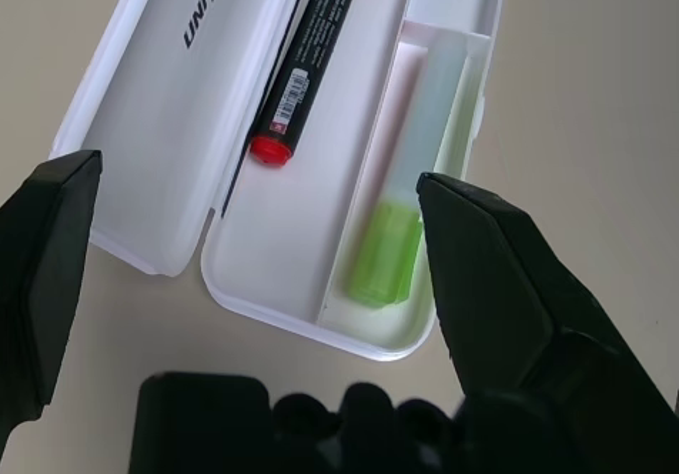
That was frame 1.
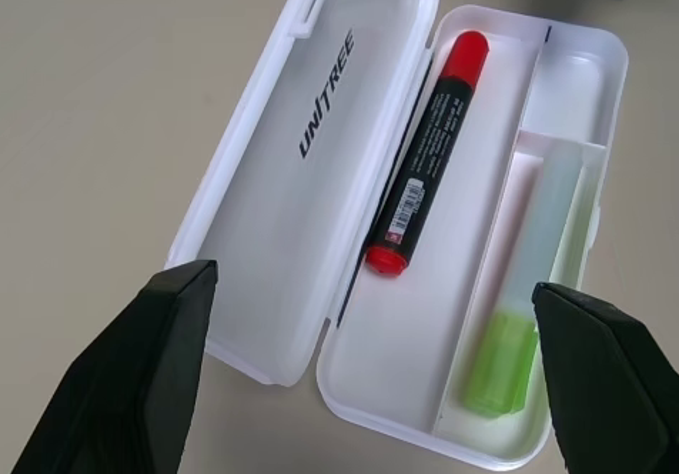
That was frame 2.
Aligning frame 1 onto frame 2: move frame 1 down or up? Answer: Down
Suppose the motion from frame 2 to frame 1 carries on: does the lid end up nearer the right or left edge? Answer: Left
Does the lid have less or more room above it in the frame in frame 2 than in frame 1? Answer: More
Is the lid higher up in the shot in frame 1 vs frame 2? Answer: Yes
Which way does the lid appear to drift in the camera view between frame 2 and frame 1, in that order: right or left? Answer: Left
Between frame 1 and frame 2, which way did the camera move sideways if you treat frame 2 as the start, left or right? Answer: Right
